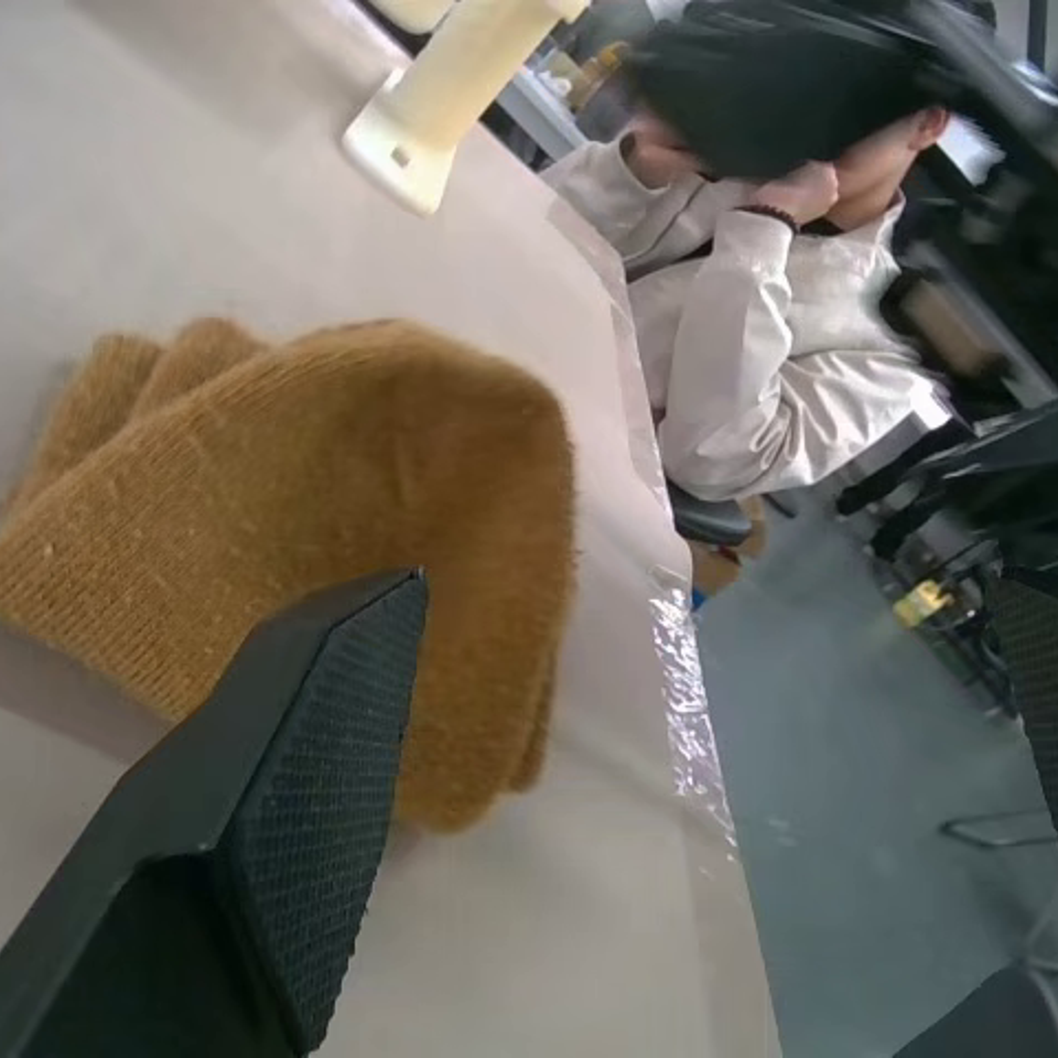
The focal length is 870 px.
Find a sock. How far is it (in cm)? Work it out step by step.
Position in the image: (298, 508)
Edge pixels: (52, 414), (560, 637)
Size in the image = √((560 − 52)² + (637 − 414)²) = 555 px
True size ≈ 9.7 cm
Depth = focal length × true size / size in the image = 870 × 9.7 / 555 = 15.2 cm
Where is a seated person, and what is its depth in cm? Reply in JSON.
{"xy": [761, 287], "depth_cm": 85.6}
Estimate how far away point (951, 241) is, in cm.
15.7
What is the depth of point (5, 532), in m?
0.121
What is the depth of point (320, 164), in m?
0.334
